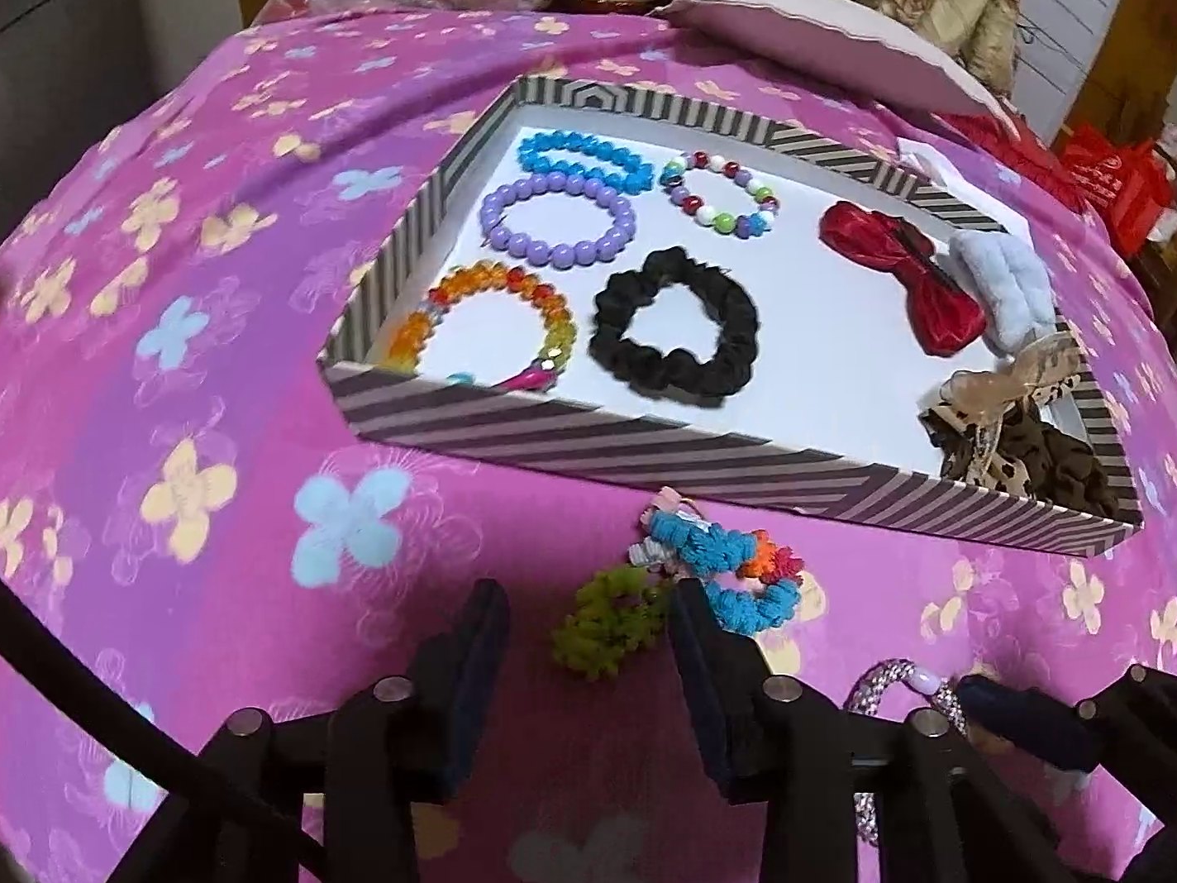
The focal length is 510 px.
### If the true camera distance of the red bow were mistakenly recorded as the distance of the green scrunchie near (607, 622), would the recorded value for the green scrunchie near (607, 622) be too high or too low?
too high

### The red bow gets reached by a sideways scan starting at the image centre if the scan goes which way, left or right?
right

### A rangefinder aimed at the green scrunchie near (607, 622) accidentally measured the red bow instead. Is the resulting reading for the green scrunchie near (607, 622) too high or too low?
too high

